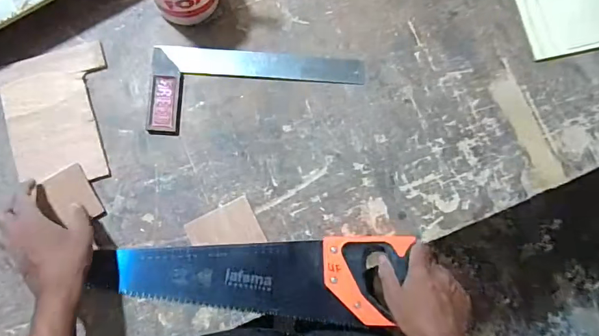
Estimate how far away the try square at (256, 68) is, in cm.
60.5
